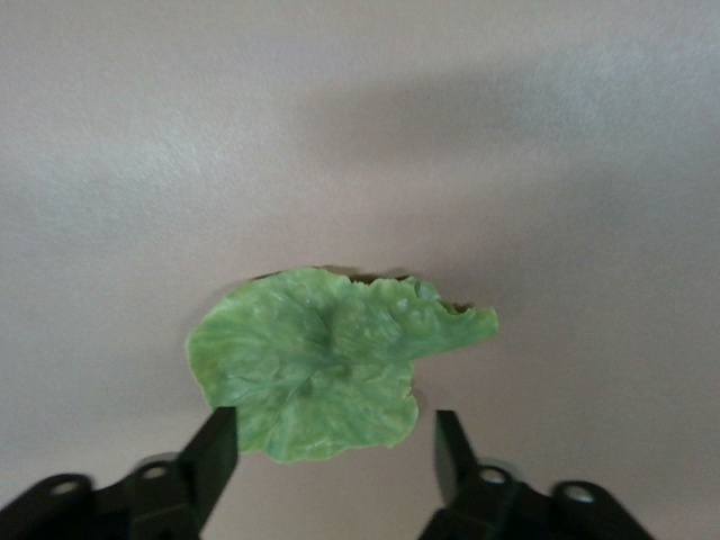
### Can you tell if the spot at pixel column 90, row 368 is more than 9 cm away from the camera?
yes

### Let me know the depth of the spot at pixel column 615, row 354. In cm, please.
22.2 cm

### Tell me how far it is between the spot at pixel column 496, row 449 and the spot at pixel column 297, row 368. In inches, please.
4.6 in

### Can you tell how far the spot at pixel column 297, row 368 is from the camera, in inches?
8.4 in

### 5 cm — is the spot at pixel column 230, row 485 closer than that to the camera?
no

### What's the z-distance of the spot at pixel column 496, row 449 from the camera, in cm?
23.6 cm

